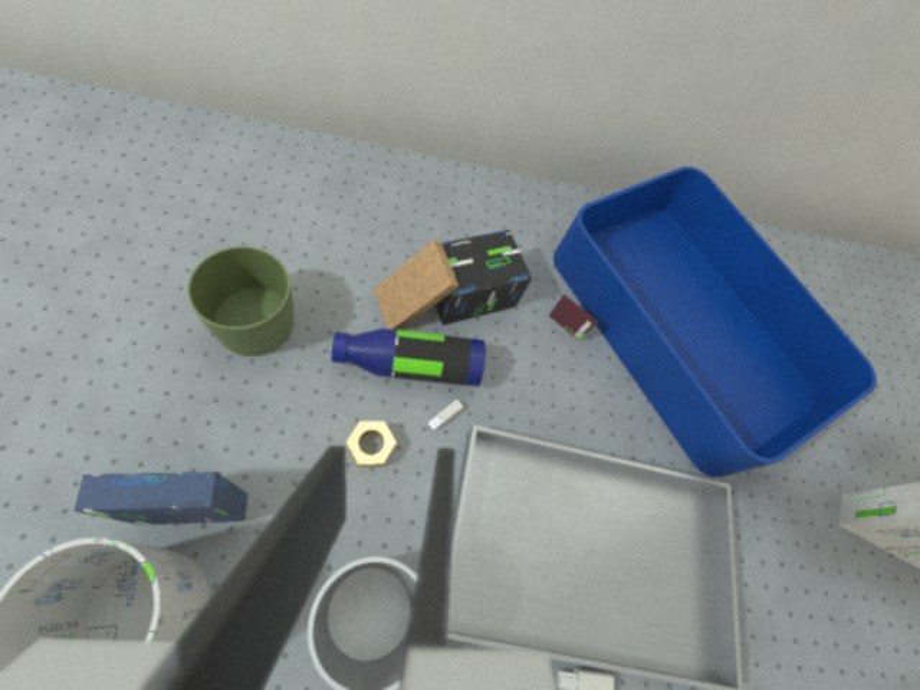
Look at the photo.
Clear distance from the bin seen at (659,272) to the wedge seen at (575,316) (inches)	0.7
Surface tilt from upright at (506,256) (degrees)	90
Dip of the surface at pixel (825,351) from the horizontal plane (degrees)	90
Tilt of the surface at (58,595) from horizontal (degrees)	89
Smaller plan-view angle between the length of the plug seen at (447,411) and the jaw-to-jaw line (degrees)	43
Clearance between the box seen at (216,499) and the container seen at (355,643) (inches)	3.6
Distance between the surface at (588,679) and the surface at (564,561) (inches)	3.6
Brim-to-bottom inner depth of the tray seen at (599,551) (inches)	1.1
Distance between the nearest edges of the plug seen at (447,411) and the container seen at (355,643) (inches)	5.0
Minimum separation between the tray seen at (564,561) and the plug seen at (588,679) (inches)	0.2
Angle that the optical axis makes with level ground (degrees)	64
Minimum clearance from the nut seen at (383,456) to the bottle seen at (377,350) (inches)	1.8
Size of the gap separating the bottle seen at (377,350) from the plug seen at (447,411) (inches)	0.6
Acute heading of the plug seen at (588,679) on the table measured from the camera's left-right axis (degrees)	8
